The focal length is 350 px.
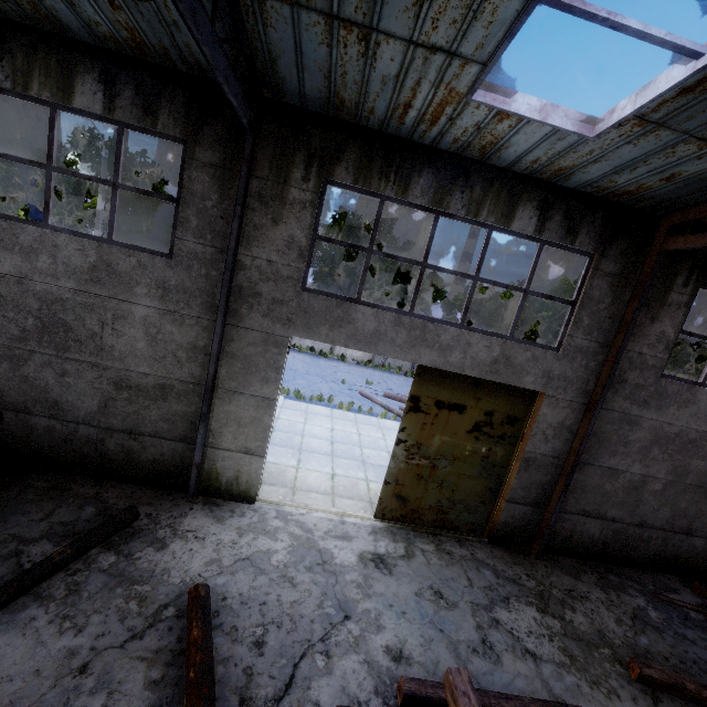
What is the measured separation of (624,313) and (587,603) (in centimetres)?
609

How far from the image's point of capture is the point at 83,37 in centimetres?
565

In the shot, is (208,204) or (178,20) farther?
(208,204)

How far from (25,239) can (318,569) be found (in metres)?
8.00

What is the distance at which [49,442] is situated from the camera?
7.18 metres

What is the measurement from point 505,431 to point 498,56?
6775mm

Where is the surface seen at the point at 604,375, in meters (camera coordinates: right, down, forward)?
(5.36, 0.46, 7.54)

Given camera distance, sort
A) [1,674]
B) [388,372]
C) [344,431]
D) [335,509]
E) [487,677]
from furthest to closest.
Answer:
[388,372] > [344,431] > [335,509] > [487,677] > [1,674]

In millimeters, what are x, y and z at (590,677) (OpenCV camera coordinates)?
(3860, 5281, 5758)

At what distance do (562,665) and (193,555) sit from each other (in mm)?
6480

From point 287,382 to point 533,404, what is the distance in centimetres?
1128

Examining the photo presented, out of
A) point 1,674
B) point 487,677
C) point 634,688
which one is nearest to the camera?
point 1,674

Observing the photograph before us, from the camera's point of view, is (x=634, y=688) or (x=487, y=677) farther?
(x=634, y=688)

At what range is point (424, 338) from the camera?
722 centimetres

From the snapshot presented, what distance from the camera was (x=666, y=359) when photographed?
25.2ft

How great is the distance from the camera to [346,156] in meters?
6.38

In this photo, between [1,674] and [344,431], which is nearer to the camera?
[1,674]

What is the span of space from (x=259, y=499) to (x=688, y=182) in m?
9.97

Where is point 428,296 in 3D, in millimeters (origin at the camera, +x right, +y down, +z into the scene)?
(6272, -4785, 29734)

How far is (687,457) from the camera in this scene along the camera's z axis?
8.27m

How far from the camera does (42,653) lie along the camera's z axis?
433cm

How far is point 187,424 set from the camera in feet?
23.9

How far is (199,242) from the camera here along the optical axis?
257 inches
